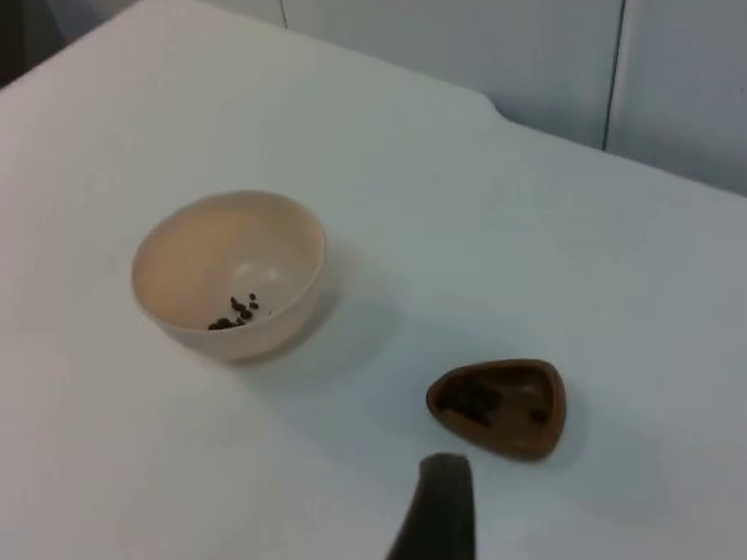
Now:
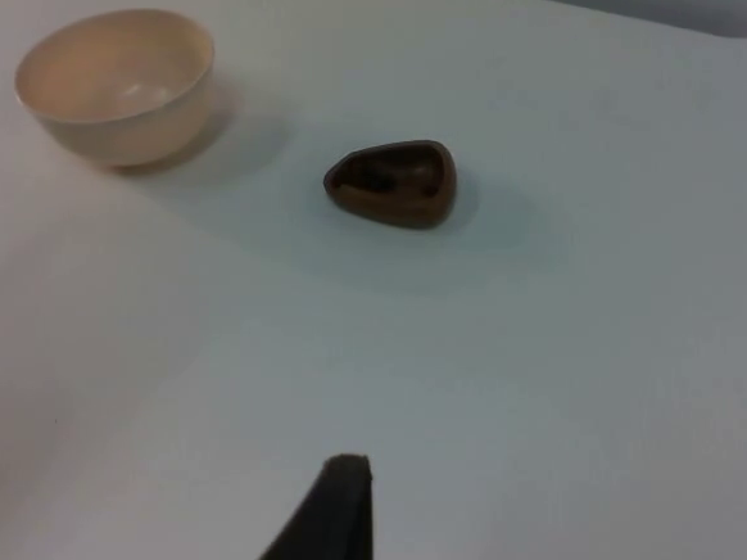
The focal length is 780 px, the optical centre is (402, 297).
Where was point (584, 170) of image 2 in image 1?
[706, 399]
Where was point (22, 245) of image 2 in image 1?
[130, 444]
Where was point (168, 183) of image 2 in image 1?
[273, 377]
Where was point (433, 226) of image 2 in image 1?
[538, 459]
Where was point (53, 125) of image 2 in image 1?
[167, 330]
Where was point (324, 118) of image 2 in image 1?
[430, 308]
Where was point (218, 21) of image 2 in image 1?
[330, 180]
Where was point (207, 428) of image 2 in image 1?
out of view
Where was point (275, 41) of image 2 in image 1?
[385, 208]
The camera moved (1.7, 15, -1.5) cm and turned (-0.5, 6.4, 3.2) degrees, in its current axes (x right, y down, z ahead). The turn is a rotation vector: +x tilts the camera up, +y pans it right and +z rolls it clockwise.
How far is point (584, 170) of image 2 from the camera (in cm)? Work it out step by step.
In image 1: (706, 399)
Lens distortion: small
Corrected for the turn = (706, 399) rotated by (0.5, -6.4, -3.2) degrees = (614, 374)
Shift in y = 374 - 170 = 204 px
Pixels from centre = 374 - 297 = 77 px
Depth = (focal length · move down - pixels from centre · move ahead) / shift = (780 · 15 - 77 · (-1.5)) / 204 = (11700 - (-115.5)) / 204 = 11815.5 / 204 = 57.9 cm
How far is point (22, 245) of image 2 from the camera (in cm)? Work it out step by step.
In image 1: (130, 444)
Lens distortion: small
Corrected for the turn = (130, 444) rotated by (0.5, -6.4, -3.2) degrees = (38, 462)
Shift in y = 462 - 245 = 217 px
Pixels from centre = 462 - 297 = 165 px
Depth = (focal length · move down - pixels from centre · move ahead) / shift = (780 · 15 - 165 · (-1.5)) / 217 = (11700 - (-247.5)) / 217 = 11947.5 / 217 = 55.1 cm
